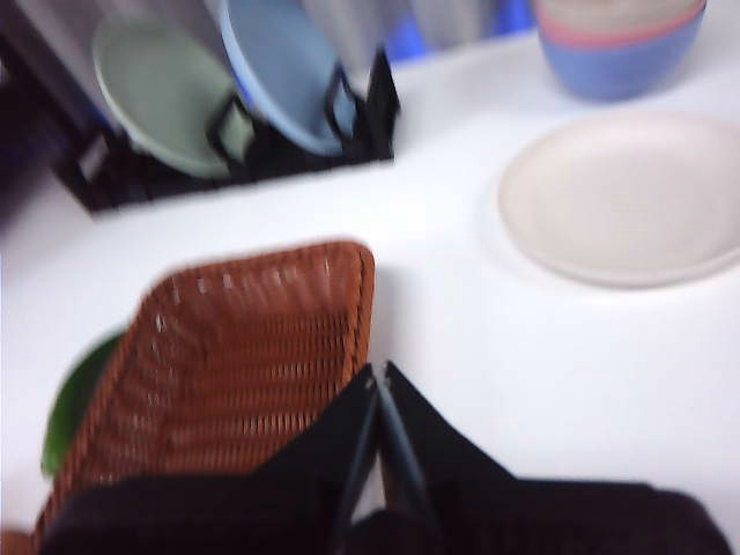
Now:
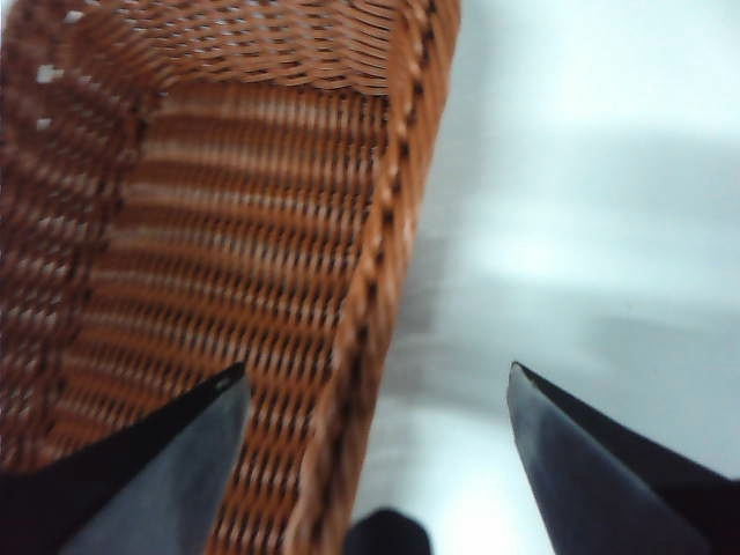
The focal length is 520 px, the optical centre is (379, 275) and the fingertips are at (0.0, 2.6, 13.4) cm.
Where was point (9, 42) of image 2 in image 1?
[146, 310]
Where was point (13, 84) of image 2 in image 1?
[145, 330]
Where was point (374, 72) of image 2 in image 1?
[338, 302]
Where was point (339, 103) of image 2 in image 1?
[321, 318]
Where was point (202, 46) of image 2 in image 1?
[246, 305]
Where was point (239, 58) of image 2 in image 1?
[266, 307]
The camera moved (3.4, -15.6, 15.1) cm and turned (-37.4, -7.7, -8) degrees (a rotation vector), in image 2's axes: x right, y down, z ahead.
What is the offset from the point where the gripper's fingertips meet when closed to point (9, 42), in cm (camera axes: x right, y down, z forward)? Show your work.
In image 1: (146, 310)
Lens distortion: small
Corrected for the turn = (146, 310) rotated by (37.4, 7.7, 8) degrees = (212, -97)
Shift in x = 212 − 9 = 203 px
Pixels from centre = 212 − 379 = -167 px
Depth = (focal length × move right − pixels from centre × move ahead) / shift = (520 × 3.4 − (-167) × 15.1) / 203 = (1768 − (-2521.7)) / 203 = 4289.7 / 203 = 21.1 cm
Right of the camera = (x − centre x) × depth / focal length = (9 − 379) × 21.1 / 520 = -15.0 cm
Down from the camera = (y − centre y) × depth / focal length = (42 − 275) × 21.1 / 520 = -9.5 cm
From the fingertips = (right, down, depth) − fingertips = (-15.0, -9.5, 21.1) − (0.0, 2.6, 13.4) = (-15.0, -12.1, 7.7) cm
Is that point where the fingertips would close? no
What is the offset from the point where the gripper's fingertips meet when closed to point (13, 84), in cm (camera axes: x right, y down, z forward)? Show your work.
In image 1: (145, 330)
Lens distortion: small
Corrected for the turn = (145, 330) rotated by (37.4, 7.7, 8) degrees = (213, -70)
Shift in x = 213 − 13 = 200 px
Pixels from centre = 213 − 379 = -166 px
Depth = (focal length × move right − pixels from centre × move ahead) / shift = (520 × 3.4 − (-166) × 15.1) / 200 = (1768 − (-2506.6)) / 200 = 4274.6 / 200 = 21.4 cm
Right of the camera = (x − centre x) × depth / focal length = (13 − 379) × 21.4 / 520 = -15.1 cm
Down from the camera = (y − centre y) × depth / focal length = (84 − 275) × 21.4 / 520 = -7.9 cm
From the fingertips = (right, down, depth) − fingertips = (-15.1, -7.9, 21.4) − (0.0, 2.6, 13.4) = (-15.1, -10.5, 8.0) cm
Is that point where the fingertips would close? no
